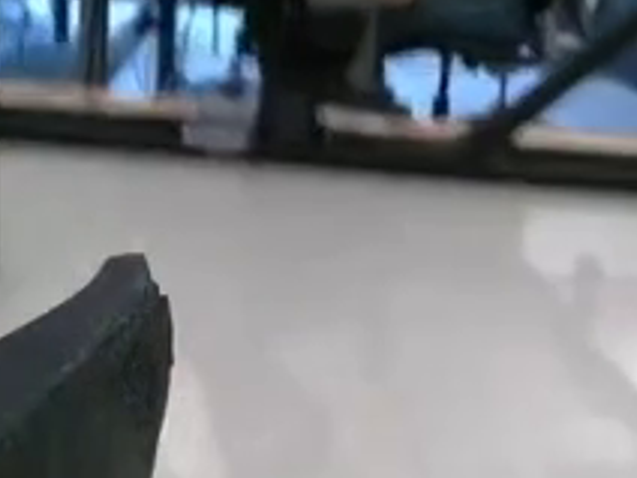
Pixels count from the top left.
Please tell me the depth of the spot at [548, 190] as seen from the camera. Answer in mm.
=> About 767mm
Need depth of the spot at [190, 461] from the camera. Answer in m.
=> About 0.420m
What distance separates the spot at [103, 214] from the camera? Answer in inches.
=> About 25.6in
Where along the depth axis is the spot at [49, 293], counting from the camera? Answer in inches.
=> About 21.6in
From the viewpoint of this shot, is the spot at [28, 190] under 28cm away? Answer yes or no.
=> No
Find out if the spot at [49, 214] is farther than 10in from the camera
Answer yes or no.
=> Yes
